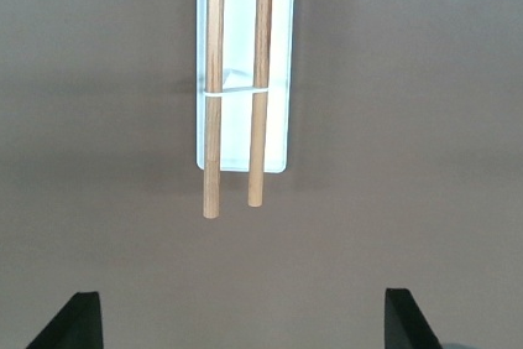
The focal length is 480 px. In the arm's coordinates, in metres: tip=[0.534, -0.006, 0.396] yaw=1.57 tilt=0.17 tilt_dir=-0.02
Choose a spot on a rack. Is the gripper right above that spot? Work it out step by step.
Rack: at (238, 26)
Where the gripper would land: (266, 103)
Error right in the image ≈ -0.031 m
Error up in the image ≈ 0.066 m
Image right, in the arm's axes = (cos(yaw), sin(yaw)) = (cos(1.57), sin(1.57)) = (0.001, 1.000)
Image up, in the arm's axes = (-sin(yaw), cos(yaw)) = (-1.000, 0.001)
Move = error right · image right + error up · image up = -0.031 · (0.001, 1.000) + 0.066 · (-1.000, 0.001) = (-0.066, -0.031) m
New position = tip + move = (0.534, -0.006) + (-0.066, -0.031) = (0.468, -0.037) m
Distance to move = √((-0.066)² + (-0.031)²) = 0.073 m
Lined up (within 0.02 m)? 0.073 ≥ 0.02, so no
